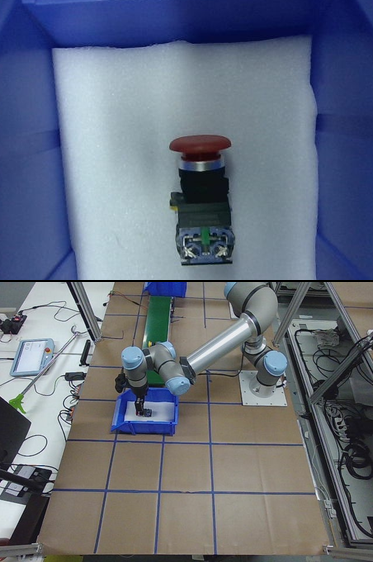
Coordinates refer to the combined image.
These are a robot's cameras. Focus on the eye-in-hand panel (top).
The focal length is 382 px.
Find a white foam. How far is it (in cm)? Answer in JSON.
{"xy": [112, 137], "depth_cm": 25.6}
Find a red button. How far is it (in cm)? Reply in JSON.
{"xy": [203, 196], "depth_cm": 23.5}
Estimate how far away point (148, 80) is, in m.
0.252
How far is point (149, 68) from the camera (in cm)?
25.0
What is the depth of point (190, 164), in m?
0.234
